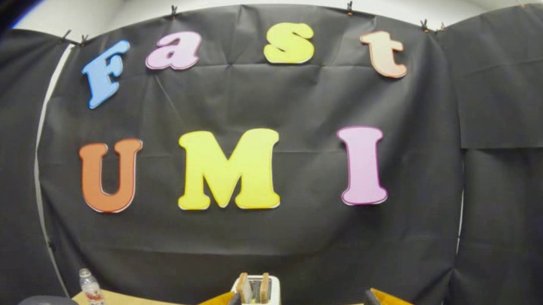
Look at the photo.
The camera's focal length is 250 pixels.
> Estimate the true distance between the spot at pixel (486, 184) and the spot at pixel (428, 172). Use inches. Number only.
10.3
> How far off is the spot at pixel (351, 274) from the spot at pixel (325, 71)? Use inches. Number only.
36.1
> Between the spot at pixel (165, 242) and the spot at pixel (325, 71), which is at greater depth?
spot at pixel (325, 71)
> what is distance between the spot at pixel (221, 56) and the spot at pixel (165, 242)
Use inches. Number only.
33.5
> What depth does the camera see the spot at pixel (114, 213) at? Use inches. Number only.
30.4
